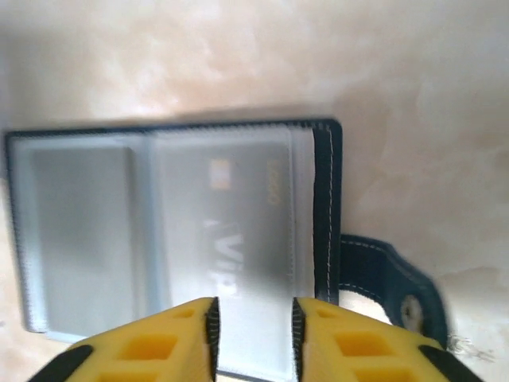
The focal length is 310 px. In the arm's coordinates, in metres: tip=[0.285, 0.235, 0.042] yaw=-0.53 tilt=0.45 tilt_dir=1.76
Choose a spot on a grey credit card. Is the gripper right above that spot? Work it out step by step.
Grey credit card: pixel (231, 215)
Where the gripper would land: (274, 285)
Gap right in the picture ≈ -0.017 m
Gap up in the picture ≈ 0.025 m
Picture right, in the arm's axes = (cos(yaw), sin(yaw)) = (cos(-0.53), sin(-0.53)) = (0.863, -0.506)
Picture up, in the arm's axes = (-sin(yaw), cos(yaw)) = (0.506, 0.863)
Move = gap right × picture right + gap up × picture up = -0.017 × (0.863, -0.506) + 0.025 × (0.506, 0.863) = (-0.002, 0.030) m
Target = tip + move = (0.285, 0.235) + (-0.002, 0.030) = (0.283, 0.265) m
Distance to move = √((-0.002)² + 0.030²) = 0.030 m
Lined up (within 0.02 m)? 0.030 ≥ 0.02, so no
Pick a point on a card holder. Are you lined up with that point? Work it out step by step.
Card holder: pixel (327, 199)
Where the gripper would land: (274, 285)
Gap right in the picture ≈ 0.018 m
Gap up in the picture ≈ 0.031 m
Picture right, in the arm's axes = (cos(yaw), sin(yaw)) = (cos(-0.53), sin(-0.53)) = (0.863, -0.506)
Picture up, in the arm's axes = (-sin(yaw), cos(yaw)) = (0.506, 0.863)
Move = gap right × picture right + gap up × picture up = 0.018 × (0.863, -0.506) + 0.031 × (0.506, 0.863) = (0.031, 0.018) m
Target = tip + move = (0.285, 0.235) + (0.031, 0.018) = (0.316, 0.253) m
Distance to move = √(0.031² + 0.018²) = 0.036 m
Lined up (within 0.02 m)? 0.036 ≥ 0.02, so no
